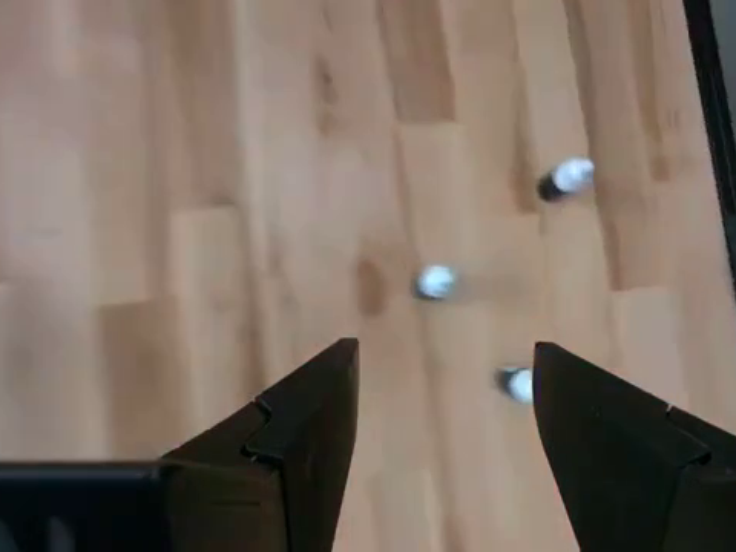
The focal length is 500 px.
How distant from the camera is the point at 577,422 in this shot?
7.9 cm

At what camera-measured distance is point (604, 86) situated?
1.072ft

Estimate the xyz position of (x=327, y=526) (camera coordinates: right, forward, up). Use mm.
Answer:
(-7, 83, -42)

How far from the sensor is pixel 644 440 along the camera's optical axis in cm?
6.1

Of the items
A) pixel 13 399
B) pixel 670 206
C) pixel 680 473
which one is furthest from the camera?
pixel 670 206

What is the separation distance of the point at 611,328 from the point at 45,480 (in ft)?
1.068

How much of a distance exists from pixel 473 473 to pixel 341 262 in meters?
0.148

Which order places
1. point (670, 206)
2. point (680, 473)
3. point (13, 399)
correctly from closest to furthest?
point (680, 473) → point (13, 399) → point (670, 206)

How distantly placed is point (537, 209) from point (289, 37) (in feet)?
0.617

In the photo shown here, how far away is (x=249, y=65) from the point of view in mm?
305

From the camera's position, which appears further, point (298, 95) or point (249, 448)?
point (298, 95)

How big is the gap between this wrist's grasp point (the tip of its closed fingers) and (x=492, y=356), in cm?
20.2

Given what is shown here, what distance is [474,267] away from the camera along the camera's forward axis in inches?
11.99

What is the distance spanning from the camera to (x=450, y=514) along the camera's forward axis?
28.7 cm

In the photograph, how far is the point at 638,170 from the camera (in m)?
0.322

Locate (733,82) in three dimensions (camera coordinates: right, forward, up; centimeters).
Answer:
(26.5, 33.7, 14.1)

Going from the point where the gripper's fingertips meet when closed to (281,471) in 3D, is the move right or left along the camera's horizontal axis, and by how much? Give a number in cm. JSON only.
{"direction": "left", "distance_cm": 3.0}

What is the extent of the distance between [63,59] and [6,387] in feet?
0.601

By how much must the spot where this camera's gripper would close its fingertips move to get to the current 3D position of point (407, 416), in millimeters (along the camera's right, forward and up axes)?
(4, 183, -63)

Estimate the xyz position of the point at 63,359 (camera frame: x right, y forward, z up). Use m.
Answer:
(-0.162, 0.278, -0.045)

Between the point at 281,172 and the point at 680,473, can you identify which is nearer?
the point at 680,473

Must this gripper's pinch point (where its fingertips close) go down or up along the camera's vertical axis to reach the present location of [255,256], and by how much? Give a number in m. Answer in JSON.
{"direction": "up", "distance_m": 0.031}

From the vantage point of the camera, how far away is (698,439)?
0.197ft

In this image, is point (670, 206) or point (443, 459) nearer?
point (443, 459)

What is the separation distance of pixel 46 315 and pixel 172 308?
6.4cm

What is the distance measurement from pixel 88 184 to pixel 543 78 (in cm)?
28.6

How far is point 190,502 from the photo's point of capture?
42mm
